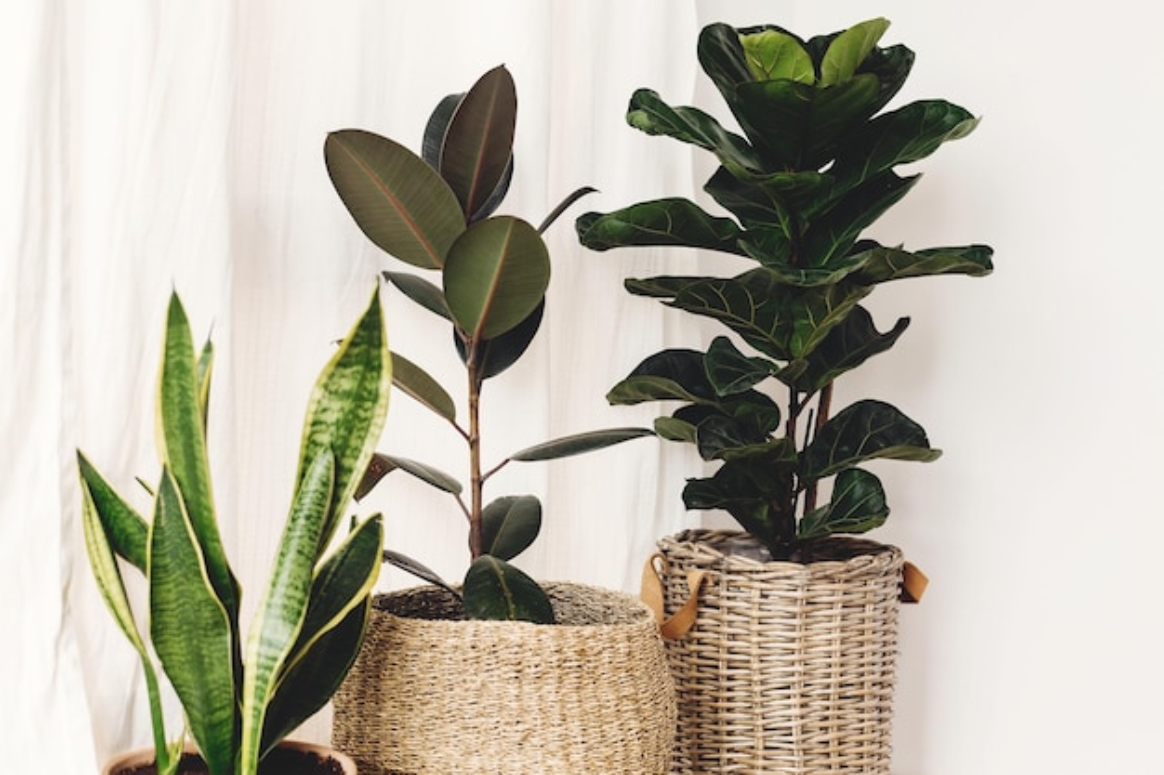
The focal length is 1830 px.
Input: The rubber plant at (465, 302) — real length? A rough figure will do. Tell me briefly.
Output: 0.7 m, roughly.
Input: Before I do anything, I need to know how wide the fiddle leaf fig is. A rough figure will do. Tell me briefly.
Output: Approximately 0.6 m.
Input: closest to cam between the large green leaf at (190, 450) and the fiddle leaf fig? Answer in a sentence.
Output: Pretty sure it's the large green leaf.
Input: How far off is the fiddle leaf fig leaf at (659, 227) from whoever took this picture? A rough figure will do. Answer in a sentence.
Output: I'd say 2.7 m.
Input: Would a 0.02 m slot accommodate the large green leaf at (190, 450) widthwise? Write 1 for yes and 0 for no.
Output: 0
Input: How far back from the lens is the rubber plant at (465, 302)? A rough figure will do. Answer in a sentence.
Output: The rubber plant at (465, 302) sits about 2.4 m away.
